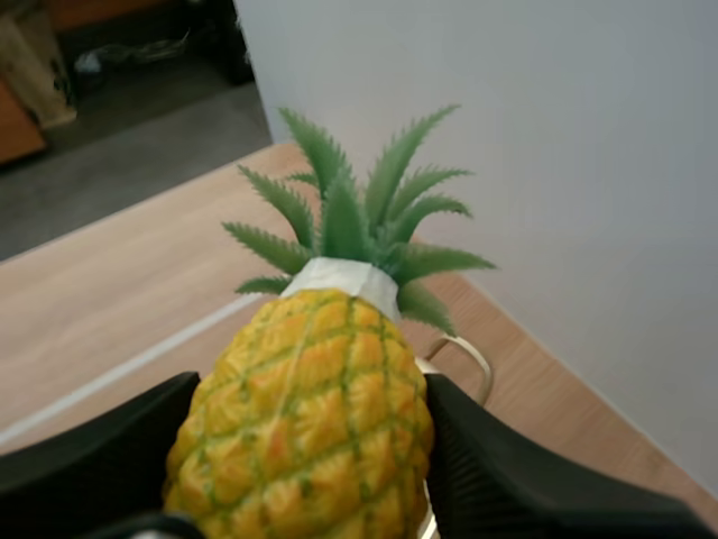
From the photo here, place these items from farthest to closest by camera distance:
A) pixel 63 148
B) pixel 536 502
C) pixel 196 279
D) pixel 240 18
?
pixel 63 148 > pixel 240 18 > pixel 196 279 > pixel 536 502

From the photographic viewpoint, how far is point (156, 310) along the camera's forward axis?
1.454ft

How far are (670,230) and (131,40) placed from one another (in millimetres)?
2636

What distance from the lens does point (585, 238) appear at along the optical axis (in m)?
0.302

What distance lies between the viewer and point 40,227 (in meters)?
1.430

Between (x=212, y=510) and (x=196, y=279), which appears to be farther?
(x=196, y=279)

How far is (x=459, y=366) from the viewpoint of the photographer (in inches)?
15.35

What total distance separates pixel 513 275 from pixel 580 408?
0.406ft

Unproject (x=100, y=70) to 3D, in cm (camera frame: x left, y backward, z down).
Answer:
(126.6, -208.4, -98.8)

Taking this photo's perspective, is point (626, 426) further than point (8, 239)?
No

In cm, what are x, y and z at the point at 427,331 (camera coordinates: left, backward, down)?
(-6.3, -41.3, 5.5)

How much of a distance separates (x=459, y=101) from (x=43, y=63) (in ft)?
6.618

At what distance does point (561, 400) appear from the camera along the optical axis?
0.367m

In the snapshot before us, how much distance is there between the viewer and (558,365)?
0.387 metres

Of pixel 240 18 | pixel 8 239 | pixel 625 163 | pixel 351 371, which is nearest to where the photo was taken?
pixel 351 371

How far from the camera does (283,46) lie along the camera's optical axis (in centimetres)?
53.1

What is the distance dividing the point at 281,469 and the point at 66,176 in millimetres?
1902

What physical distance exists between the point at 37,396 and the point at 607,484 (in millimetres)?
468

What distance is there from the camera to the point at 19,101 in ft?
5.370

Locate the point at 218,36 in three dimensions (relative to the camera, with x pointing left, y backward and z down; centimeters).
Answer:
(64.5, -193.8, -106.8)

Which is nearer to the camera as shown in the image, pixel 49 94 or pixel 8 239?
pixel 8 239

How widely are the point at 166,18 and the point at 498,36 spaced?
8.384ft

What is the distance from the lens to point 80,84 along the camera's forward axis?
202.7 centimetres
